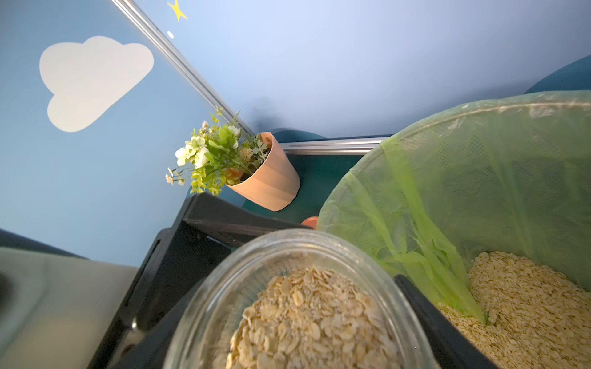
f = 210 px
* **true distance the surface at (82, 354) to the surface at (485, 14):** 48.2 centimeters
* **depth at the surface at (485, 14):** 27.5 centimeters
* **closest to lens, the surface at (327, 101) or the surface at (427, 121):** the surface at (427, 121)
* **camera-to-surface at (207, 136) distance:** 55.7 centimeters
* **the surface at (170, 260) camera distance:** 11.7 centimeters
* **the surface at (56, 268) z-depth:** 8.5 centimeters
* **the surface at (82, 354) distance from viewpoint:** 9.6 centimeters
